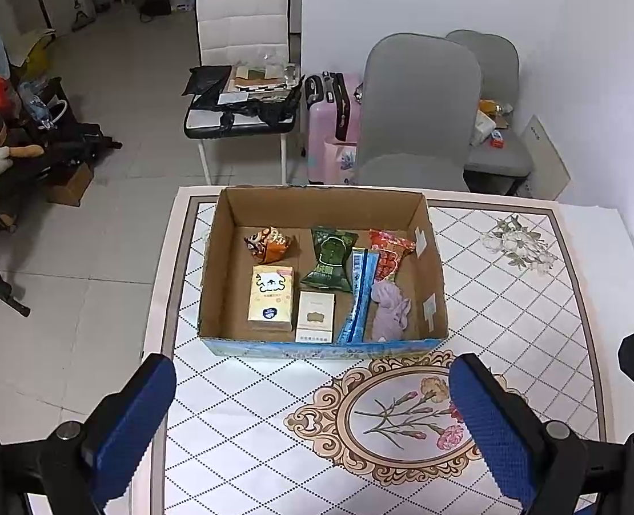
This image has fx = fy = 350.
Which has more distance from the camera: the table near (508, 301) or the crumpled purple cloth near (391, 310)?
A. the table B. the crumpled purple cloth
Answer: A
How far is the table near (508, 301) away from the orange snack bag near (269, 244)?
A. 17.7 inches B. 10.0 inches C. 31.4 inches
Answer: A
Distance of the red packet near (389, 253) from the lens?
A. 22.9 inches B. 87.0 inches C. 44.7 inches D. 169.5 inches
Answer: A
How far away does the open cardboard box near (217, 267) sit from the point where this was shot?
A. 54.2 inches B. 12.9 inches C. 33.6 inches D. 20.8 inches
Answer: D
distance camera the pink suitcase near (334, 124)
A. 48.9 inches B. 23.2 inches C. 33.7 inches D. 71.0 inches
Answer: A
